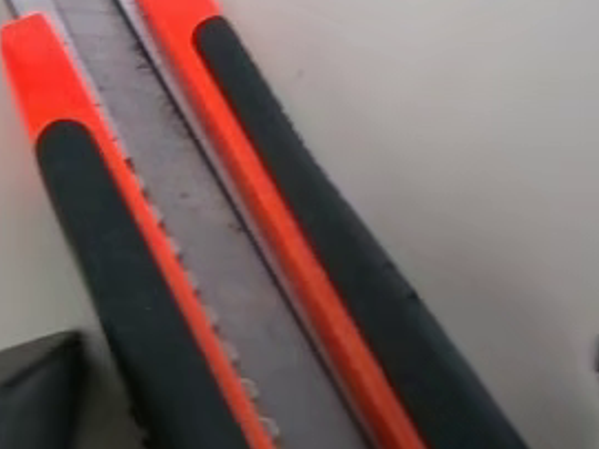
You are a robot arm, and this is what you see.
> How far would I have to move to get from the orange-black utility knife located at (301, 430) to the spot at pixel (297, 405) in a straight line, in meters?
about 0.003 m
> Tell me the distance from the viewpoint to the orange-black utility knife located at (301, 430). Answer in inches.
about 3.6 in
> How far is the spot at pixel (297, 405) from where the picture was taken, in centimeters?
about 9.4 cm
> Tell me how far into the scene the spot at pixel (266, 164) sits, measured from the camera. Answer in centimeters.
about 10.6 cm
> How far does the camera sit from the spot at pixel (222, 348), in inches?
about 3.7 in
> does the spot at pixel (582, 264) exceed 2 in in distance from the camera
yes
